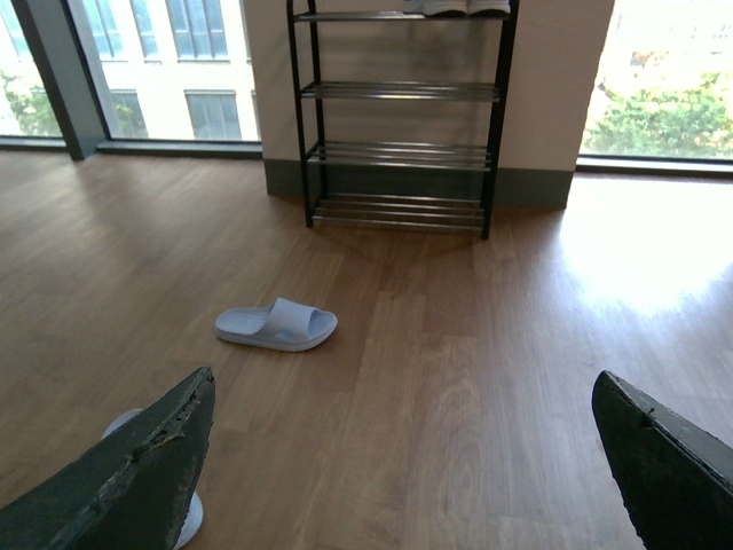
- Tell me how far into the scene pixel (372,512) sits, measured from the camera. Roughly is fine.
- 61 centimetres
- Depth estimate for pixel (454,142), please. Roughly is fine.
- 127 centimetres
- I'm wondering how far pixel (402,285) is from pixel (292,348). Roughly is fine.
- 32 centimetres
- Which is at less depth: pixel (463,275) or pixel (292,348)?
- pixel (292,348)
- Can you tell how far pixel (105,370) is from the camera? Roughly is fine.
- 83 centimetres
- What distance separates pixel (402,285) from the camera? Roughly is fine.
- 105 centimetres
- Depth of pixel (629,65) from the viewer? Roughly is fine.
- 143 centimetres
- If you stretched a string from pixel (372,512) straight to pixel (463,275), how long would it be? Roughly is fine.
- 62 centimetres
